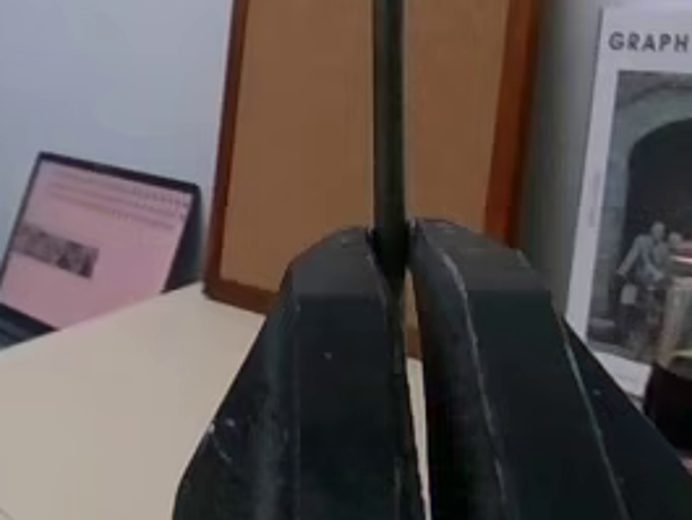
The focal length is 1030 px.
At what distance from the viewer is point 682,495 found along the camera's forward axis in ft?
0.22

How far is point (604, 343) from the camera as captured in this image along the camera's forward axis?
68.1cm

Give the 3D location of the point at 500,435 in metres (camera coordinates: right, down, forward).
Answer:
(0.010, 0.011, 0.068)

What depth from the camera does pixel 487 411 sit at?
0.227 feet

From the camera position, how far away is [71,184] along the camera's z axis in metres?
1.22

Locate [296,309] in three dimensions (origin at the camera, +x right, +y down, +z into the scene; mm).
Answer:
(-4, 4, 79)

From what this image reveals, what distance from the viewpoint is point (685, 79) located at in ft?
2.06

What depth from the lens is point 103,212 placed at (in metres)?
1.17

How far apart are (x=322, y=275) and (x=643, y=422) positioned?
0.03m

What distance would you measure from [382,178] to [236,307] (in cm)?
76.7

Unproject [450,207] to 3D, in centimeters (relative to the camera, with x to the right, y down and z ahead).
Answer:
(7.3, -3.7, 72.5)

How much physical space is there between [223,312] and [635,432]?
2.629ft

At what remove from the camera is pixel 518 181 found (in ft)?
2.30

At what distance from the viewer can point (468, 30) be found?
2.325 feet

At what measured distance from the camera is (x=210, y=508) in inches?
2.64
